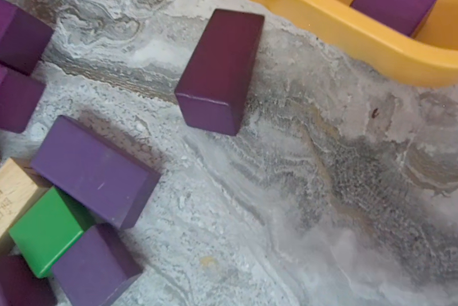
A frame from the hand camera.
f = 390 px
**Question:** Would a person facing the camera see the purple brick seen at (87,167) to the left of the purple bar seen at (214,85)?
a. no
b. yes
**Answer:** a

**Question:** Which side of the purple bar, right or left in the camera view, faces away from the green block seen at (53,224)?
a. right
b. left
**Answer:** a

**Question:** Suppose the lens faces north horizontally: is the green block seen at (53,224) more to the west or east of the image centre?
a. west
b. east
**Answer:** a

